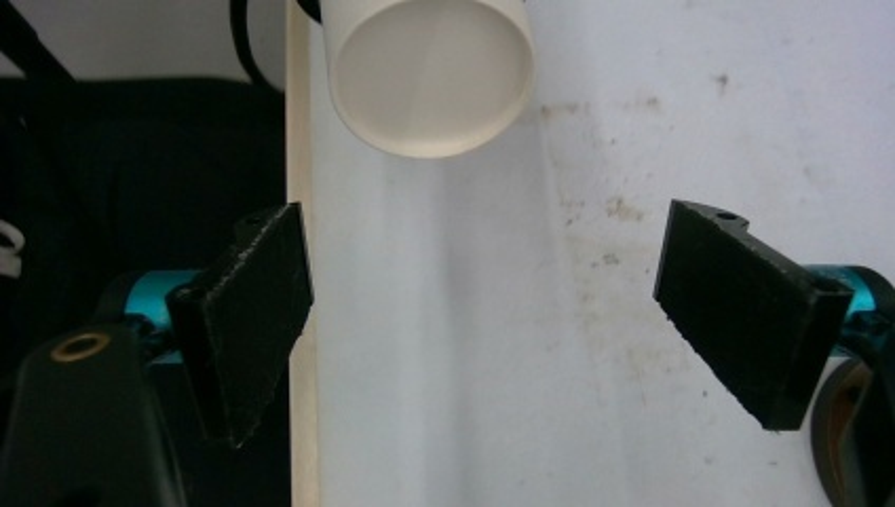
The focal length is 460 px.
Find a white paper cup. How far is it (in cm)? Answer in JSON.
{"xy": [429, 58], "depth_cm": 11.5}
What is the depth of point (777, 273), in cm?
7.4
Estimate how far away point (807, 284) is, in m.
0.070
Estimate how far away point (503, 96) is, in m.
0.127
